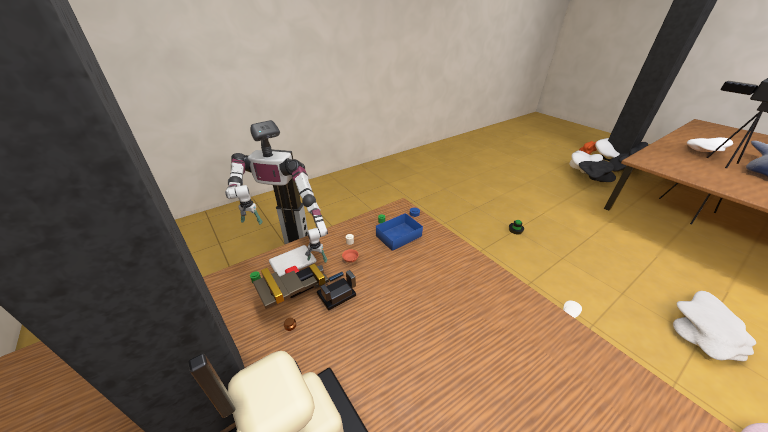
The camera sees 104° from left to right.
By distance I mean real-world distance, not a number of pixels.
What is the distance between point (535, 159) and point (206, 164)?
16.851ft

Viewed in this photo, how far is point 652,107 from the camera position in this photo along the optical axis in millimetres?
4641

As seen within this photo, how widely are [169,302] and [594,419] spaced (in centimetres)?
177.6

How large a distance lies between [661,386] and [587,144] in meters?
5.031

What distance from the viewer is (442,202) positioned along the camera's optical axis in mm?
4212

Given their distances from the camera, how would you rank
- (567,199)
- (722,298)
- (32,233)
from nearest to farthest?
(32,233) < (722,298) < (567,199)

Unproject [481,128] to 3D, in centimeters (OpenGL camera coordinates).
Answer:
(211.5, 189.8, -659.7)

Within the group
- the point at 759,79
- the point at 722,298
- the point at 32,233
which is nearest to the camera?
the point at 32,233

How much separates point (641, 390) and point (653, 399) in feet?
0.164

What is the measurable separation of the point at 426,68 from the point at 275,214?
3351mm

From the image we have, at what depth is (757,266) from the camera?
3.287 meters

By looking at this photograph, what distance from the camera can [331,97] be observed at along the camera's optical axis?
424.7 centimetres

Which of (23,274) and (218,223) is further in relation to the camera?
(218,223)

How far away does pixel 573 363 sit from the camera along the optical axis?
1.580 m

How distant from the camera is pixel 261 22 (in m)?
3.342

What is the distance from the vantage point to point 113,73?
2852 mm

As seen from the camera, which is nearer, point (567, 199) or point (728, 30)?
point (567, 199)

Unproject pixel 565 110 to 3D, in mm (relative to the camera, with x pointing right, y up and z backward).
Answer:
(4218, 2452, -7067)

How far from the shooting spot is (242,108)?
3647 mm

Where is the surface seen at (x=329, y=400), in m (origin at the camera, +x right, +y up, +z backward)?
(-0.218, -0.737, -1.215)

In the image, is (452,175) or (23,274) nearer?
(23,274)

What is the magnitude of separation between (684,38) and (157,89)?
258.60 inches

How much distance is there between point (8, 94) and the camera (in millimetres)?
521
